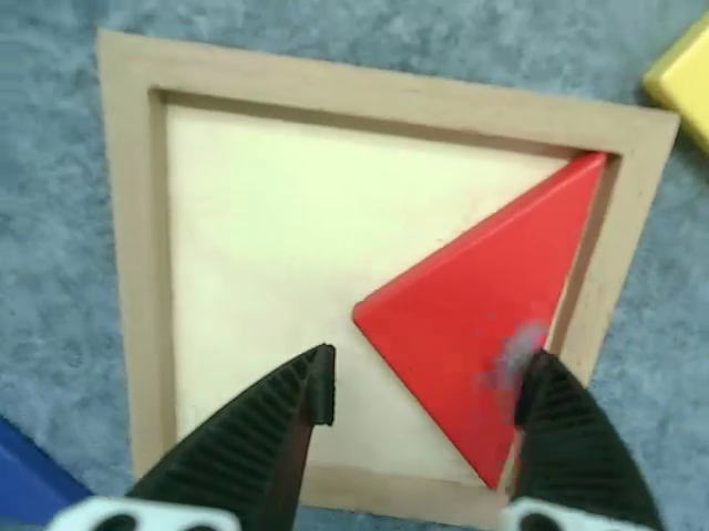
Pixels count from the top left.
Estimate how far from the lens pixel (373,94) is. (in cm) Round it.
11 cm.
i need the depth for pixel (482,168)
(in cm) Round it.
12 cm.
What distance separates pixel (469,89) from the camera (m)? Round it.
0.11 m.
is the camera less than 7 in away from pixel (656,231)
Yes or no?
Yes.
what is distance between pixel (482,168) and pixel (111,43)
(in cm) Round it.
8 cm.
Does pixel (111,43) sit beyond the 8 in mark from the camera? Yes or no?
No.
